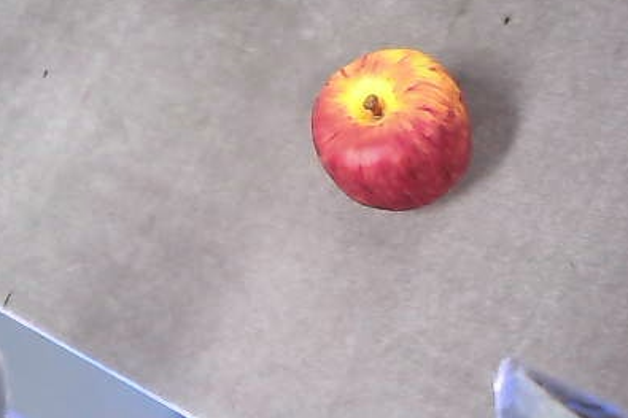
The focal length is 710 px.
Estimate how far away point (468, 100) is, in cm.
36.9
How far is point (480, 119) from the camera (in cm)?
36.3
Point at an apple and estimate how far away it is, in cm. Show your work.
Position in the image: (391, 127)
Endpoints: (366, 54), (416, 205)
Apparent size = √((416 − 366)² + (205 − 54)²) = 159 px
Actual size ≈ 7.3 cm
Depth = focal length × actual size ÷ apparent size = 710 × 7.3 ÷ 159 = 32.6 cm
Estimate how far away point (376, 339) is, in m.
0.351
